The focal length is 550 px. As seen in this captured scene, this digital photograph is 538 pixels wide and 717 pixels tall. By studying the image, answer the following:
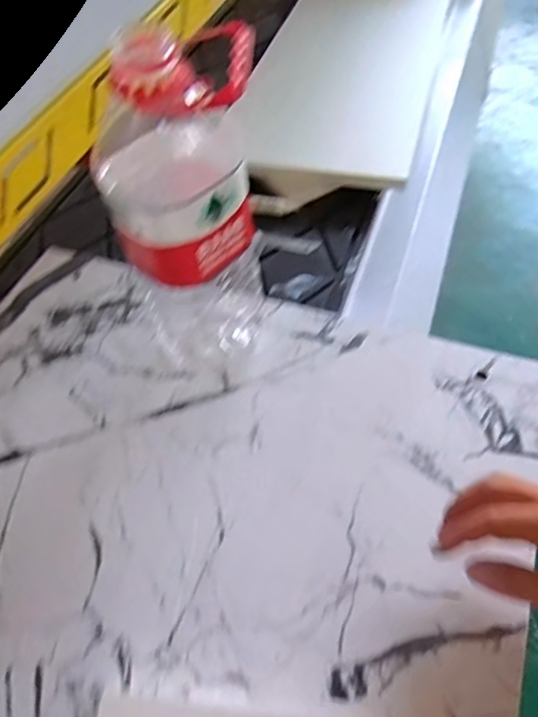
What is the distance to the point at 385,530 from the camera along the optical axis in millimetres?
451

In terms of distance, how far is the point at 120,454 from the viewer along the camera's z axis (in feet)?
1.68

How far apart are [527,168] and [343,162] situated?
1.09 meters

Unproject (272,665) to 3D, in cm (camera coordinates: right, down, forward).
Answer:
(0.2, 22.1, 39.8)

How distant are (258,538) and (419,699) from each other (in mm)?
159

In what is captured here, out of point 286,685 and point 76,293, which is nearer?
point 286,685

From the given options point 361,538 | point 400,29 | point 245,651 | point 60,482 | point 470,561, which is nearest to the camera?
point 470,561

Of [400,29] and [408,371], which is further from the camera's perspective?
[400,29]

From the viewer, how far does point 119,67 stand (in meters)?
0.34

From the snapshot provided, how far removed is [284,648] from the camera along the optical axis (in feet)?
1.33

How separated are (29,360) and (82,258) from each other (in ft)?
0.51

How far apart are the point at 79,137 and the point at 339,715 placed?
1.496 feet

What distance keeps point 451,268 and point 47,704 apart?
5.183ft

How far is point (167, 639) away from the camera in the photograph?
1.350ft

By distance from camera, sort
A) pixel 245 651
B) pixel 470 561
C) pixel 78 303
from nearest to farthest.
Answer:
1. pixel 470 561
2. pixel 245 651
3. pixel 78 303

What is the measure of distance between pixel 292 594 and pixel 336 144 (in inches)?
45.25

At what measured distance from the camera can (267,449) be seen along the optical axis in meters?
0.50

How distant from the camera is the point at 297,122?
130.0 centimetres

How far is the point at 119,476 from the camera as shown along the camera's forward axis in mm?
498

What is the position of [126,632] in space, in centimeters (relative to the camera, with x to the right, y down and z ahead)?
(-10.8, 20.7, 41.8)

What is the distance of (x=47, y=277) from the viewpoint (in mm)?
668

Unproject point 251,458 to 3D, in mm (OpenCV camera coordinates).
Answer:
(-16, 90, 495)

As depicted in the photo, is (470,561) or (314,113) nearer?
(470,561)
